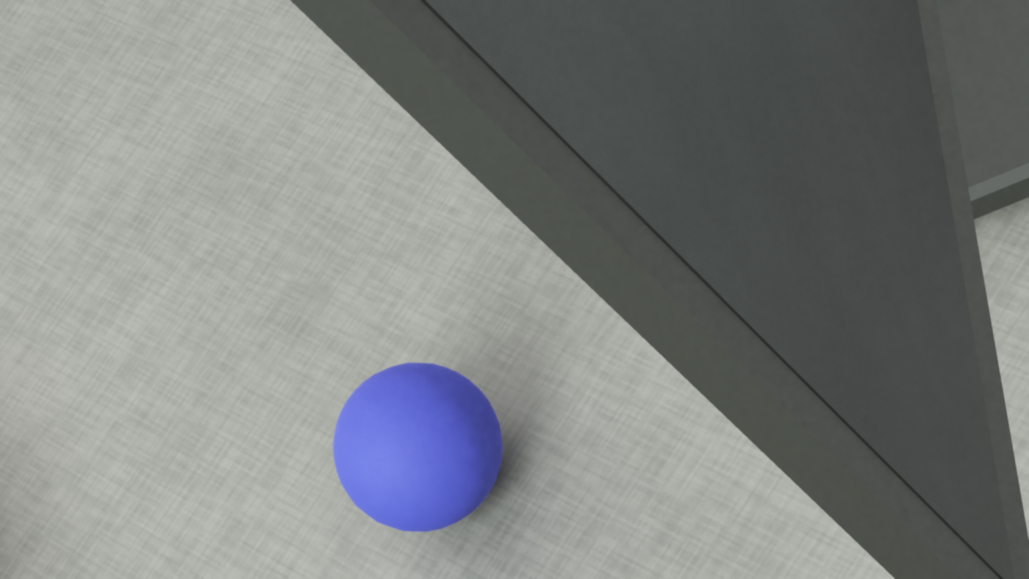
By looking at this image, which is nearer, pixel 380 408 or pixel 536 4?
pixel 536 4

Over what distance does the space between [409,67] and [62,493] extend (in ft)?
1.462

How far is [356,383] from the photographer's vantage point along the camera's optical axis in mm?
873

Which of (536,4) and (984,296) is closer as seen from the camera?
(536,4)

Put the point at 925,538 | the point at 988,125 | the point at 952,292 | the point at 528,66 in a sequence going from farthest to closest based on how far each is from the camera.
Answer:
the point at 988,125
the point at 952,292
the point at 925,538
the point at 528,66

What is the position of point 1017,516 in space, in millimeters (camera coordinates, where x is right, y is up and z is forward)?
(83, -37, 622)

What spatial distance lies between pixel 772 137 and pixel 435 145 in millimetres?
321

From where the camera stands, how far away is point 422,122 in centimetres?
48.9

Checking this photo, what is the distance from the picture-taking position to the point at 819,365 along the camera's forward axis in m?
0.563

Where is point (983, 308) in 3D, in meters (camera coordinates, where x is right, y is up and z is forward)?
(0.080, -0.003, 0.649)

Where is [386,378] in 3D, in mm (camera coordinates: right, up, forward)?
(-28, -19, 818)

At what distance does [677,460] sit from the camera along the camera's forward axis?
2.656ft

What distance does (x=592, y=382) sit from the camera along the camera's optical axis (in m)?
0.834

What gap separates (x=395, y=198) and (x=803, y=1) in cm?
28.6

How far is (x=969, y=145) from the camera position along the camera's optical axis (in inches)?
31.35

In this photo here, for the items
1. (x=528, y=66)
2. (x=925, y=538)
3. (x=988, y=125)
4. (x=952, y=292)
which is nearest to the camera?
(x=528, y=66)

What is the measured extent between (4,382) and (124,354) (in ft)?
0.123

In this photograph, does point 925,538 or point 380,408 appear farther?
point 380,408

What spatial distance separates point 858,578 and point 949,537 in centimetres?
18.0

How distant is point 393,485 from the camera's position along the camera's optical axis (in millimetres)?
810

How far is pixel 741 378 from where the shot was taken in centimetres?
53.9

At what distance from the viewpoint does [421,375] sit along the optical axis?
817 millimetres

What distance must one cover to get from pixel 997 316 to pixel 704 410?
69 mm
